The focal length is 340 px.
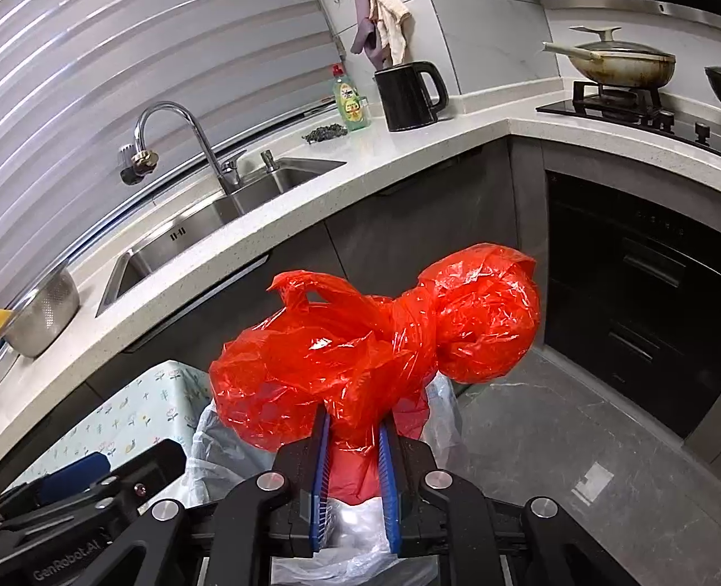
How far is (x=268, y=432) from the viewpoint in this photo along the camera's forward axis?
12.3 cm

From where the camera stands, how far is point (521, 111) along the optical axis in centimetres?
71.7

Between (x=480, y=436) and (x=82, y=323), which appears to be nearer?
(x=82, y=323)

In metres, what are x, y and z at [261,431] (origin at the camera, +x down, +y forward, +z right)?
(0.053, 0.123, -0.039)

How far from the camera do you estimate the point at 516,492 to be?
76.6 centimetres

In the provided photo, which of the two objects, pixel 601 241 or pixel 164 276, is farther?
pixel 601 241

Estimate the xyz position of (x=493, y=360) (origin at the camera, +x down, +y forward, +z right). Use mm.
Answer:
(26, 128, 53)

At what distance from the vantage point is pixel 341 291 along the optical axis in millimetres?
130

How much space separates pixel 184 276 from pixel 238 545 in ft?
1.63

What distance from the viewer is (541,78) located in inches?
34.77

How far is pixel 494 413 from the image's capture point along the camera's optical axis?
986 millimetres

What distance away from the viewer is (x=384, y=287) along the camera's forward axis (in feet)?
2.30

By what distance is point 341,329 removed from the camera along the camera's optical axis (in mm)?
131

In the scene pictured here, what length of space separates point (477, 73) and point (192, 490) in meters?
1.04

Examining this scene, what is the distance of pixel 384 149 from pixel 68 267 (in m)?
0.99

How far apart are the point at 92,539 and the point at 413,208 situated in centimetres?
67.7

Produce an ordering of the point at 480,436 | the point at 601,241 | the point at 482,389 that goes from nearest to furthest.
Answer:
the point at 601,241, the point at 480,436, the point at 482,389

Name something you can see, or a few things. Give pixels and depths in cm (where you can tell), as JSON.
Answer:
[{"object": "knotted red plastic bag", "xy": [380, 340], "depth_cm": 13.0}, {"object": "oven", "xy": [652, 290]}]
